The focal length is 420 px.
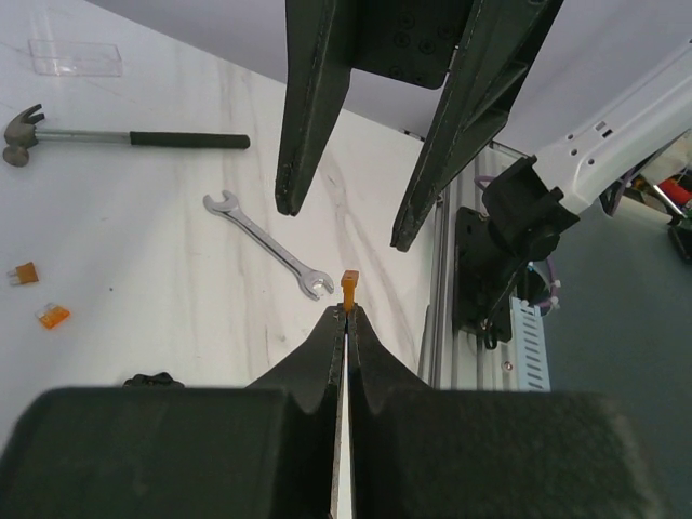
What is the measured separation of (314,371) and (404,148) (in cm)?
60.1

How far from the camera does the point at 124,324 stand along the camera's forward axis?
0.355m

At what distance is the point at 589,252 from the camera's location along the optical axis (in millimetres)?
640

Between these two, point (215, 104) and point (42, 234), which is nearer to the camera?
point (42, 234)

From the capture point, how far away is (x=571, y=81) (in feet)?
2.132

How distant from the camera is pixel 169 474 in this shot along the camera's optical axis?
0.101 feet

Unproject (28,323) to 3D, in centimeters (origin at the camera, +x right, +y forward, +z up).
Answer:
(-25.1, 33.1, -4.9)

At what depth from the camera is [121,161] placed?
457 mm

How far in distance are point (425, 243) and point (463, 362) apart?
6.36 inches

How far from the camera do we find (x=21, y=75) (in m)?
0.484

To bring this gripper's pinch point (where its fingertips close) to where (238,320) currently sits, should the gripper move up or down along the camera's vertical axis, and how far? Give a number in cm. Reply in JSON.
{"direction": "down", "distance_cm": 3.7}

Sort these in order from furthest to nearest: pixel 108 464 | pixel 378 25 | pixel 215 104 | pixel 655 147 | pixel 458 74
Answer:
1. pixel 215 104
2. pixel 655 147
3. pixel 378 25
4. pixel 458 74
5. pixel 108 464

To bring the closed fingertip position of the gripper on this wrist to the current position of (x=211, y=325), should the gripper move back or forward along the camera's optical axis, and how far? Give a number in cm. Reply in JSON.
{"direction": "forward", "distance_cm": 22.9}

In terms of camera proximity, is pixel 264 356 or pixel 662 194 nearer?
pixel 264 356

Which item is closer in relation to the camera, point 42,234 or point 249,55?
point 42,234

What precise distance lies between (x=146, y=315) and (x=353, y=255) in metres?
0.222

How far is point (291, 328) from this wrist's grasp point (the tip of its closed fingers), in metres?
0.262

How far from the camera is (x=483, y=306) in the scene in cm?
48.2

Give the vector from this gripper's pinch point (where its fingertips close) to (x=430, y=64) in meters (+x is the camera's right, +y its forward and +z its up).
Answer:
(0.040, 0.018, 0.096)

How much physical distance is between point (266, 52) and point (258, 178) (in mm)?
248

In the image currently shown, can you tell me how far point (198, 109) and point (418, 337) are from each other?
1.318ft

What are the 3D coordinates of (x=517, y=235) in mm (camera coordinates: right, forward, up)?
(174, 428, 27)

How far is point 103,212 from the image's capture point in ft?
1.353

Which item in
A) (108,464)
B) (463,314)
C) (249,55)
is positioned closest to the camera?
(108,464)

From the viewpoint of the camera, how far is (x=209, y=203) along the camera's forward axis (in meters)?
0.457

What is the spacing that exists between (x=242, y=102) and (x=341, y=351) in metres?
0.562

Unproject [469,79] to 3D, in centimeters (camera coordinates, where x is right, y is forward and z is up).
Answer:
(3.5, 12.0, 5.2)
